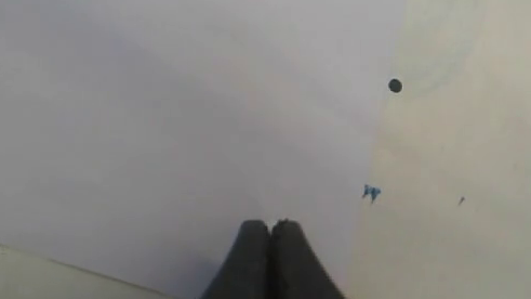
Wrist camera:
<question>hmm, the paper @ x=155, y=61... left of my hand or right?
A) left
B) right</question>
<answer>A)</answer>
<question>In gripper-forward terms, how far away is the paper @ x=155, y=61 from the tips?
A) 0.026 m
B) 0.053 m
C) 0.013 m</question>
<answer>A)</answer>
